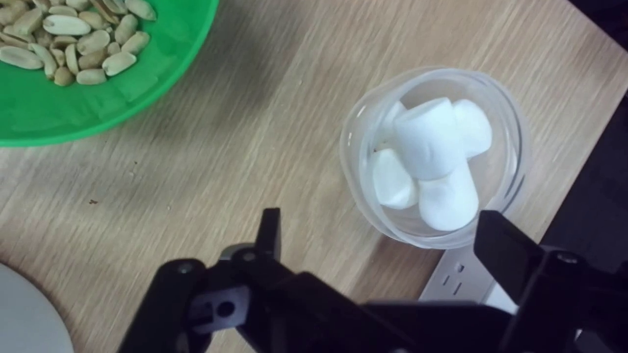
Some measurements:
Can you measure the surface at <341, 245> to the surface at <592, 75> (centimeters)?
22.5 centimeters or so.
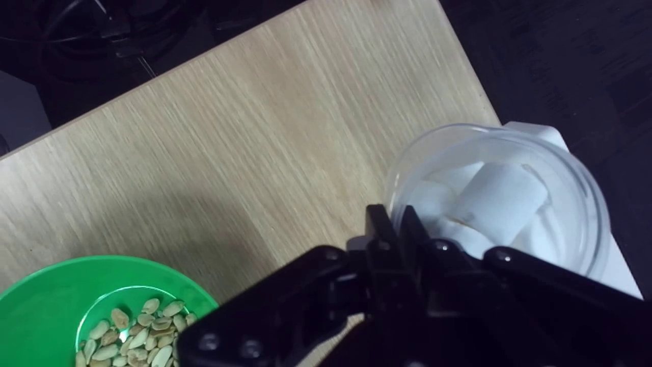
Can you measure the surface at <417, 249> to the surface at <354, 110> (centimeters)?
19.5 centimeters or so.
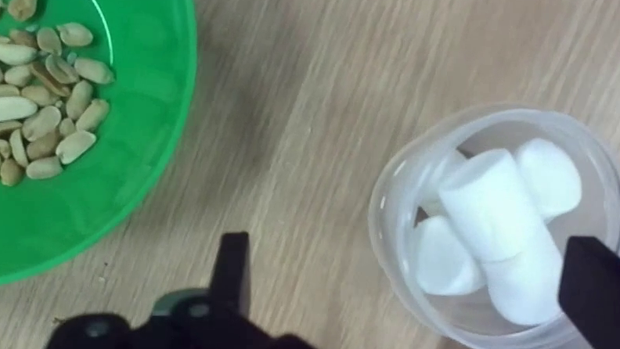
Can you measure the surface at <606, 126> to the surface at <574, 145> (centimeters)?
8.2 centimeters or so.
